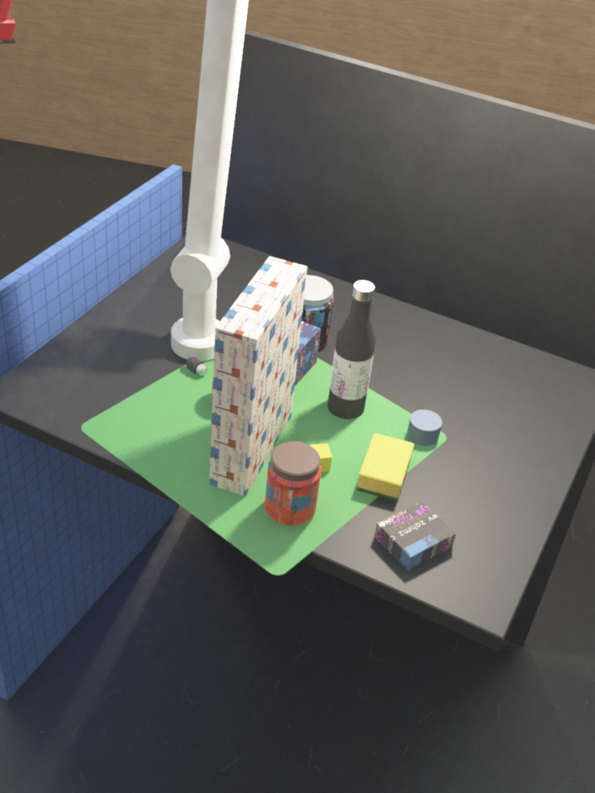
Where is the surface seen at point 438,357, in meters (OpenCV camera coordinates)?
(0.243, -0.068, 1.690)

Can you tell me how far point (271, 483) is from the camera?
132.4 centimetres

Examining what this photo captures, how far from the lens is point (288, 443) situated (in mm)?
1339

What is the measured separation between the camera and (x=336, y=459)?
147.0 centimetres

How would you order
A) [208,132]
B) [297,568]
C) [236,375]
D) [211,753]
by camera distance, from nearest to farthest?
[236,375] → [208,132] → [211,753] → [297,568]

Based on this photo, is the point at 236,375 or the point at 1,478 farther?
the point at 1,478

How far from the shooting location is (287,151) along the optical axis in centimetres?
182.6

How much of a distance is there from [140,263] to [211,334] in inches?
13.73

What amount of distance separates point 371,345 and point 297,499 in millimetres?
280

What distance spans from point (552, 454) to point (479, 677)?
0.859 meters

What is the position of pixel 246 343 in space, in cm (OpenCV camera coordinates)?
(-6.4, -6.7, 122.6)

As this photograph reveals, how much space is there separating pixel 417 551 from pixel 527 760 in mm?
975

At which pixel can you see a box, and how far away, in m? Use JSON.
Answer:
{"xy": [414, 535], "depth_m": 1.328}

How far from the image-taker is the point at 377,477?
139.8 cm

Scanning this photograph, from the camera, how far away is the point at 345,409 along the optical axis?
1531 millimetres

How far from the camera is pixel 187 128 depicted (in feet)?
12.459

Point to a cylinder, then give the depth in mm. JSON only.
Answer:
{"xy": [424, 427], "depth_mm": 1495}

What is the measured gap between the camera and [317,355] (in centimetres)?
163.9

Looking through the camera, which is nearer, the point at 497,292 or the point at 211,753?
the point at 497,292
